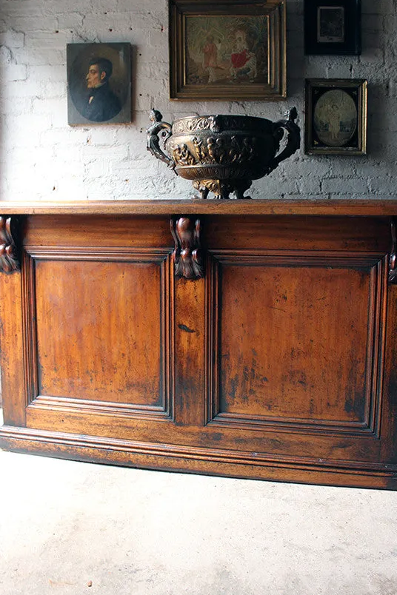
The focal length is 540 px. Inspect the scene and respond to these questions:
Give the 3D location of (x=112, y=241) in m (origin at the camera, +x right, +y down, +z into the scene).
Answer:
(-0.33, -0.22, 2.08)

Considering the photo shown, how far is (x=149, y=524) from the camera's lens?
1.74 metres

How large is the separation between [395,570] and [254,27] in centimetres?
258

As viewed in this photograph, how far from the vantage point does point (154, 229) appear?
2033 mm

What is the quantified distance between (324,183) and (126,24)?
4.54 ft

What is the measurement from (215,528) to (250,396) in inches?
19.4

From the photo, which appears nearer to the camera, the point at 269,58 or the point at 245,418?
the point at 245,418

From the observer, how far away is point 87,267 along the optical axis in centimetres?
213

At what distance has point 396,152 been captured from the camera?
9.61 feet

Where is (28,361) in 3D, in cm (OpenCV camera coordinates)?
(-69, 26, 222)

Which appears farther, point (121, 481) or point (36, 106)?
point (36, 106)

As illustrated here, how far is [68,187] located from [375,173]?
1702 millimetres

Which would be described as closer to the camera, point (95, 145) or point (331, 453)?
point (331, 453)

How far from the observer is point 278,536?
5.51ft

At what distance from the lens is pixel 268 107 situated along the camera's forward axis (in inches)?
115

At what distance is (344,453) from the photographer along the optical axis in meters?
1.97

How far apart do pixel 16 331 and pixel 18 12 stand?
1.87 metres

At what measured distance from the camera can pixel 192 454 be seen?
207 centimetres

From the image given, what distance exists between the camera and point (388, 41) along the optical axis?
9.40 ft

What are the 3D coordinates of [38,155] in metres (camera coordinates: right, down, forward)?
(-0.90, -0.80, 3.02)

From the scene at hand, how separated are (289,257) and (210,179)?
504 millimetres
